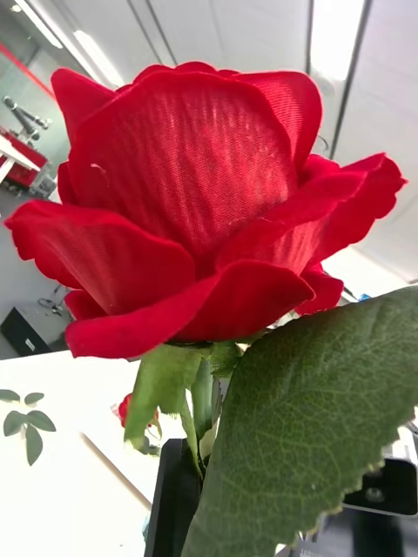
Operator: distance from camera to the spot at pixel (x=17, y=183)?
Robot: 5.57 metres
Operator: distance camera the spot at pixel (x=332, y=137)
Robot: 3.28 metres
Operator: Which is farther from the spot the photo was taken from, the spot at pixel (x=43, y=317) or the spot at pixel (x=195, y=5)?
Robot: the spot at pixel (x=195, y=5)
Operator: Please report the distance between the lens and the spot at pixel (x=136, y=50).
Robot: 4.14 metres
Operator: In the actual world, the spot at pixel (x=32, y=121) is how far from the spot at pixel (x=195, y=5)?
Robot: 3.17 metres
